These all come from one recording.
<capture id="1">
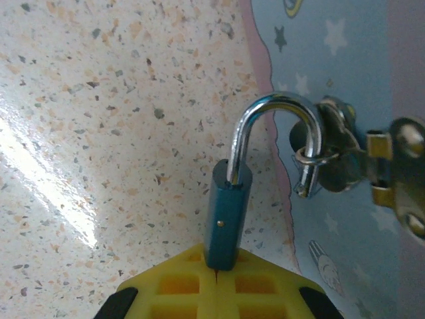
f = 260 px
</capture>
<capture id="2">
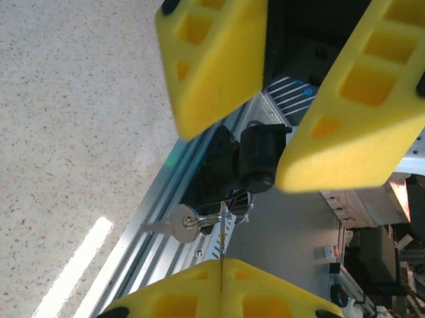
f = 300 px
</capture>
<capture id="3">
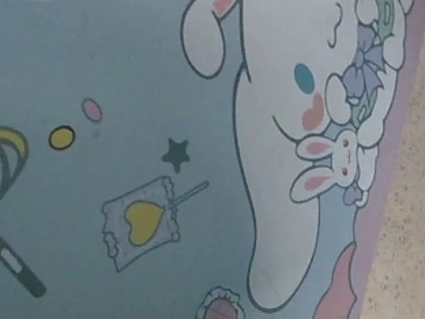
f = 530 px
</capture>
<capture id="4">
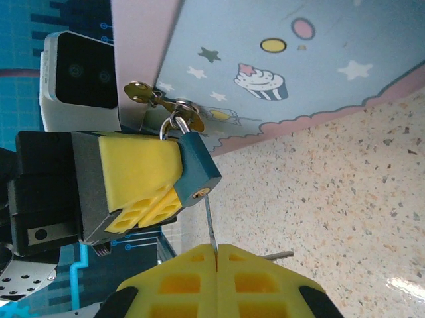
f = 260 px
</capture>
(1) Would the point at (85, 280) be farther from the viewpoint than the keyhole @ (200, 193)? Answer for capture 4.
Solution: yes
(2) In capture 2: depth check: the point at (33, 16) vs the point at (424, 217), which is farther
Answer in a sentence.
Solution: In terms of distance to the camera, between the point at (33, 16) and the point at (424, 217) the larger belongs to the point at (424, 217).
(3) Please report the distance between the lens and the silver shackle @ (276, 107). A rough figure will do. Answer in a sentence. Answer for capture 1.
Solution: The camera is separated from the silver shackle @ (276, 107) by 6 centimetres.
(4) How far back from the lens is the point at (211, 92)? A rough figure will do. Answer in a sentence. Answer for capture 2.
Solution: Looking through the camera, the point at (211, 92) is about 10 centimetres away.
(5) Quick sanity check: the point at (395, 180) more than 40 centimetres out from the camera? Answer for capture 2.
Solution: yes
